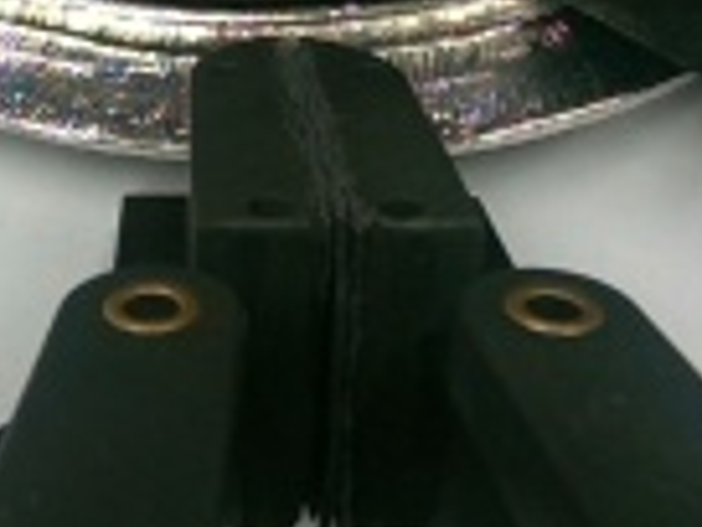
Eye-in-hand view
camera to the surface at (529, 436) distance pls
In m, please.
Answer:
0.064
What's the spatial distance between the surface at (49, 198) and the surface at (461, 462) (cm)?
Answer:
5.3
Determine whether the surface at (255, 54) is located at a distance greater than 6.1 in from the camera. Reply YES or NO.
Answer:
NO
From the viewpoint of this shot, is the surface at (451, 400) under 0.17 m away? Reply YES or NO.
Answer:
YES
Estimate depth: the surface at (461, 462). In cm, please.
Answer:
7.7
